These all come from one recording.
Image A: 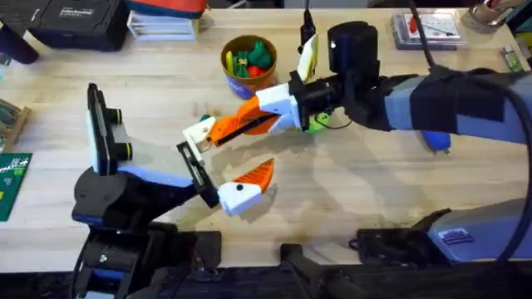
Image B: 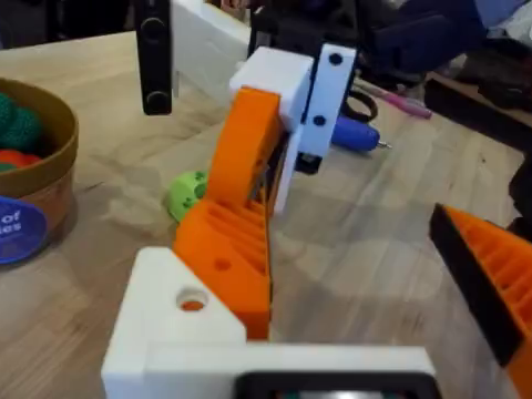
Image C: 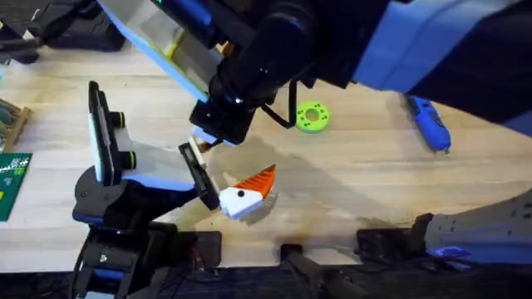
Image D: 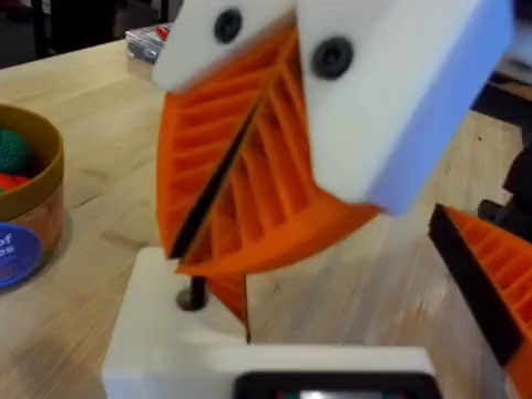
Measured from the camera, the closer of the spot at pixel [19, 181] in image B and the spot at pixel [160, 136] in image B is the spot at pixel [19, 181] in image B.
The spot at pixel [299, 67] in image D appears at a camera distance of 12 cm.
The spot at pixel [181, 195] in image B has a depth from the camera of 40 cm.
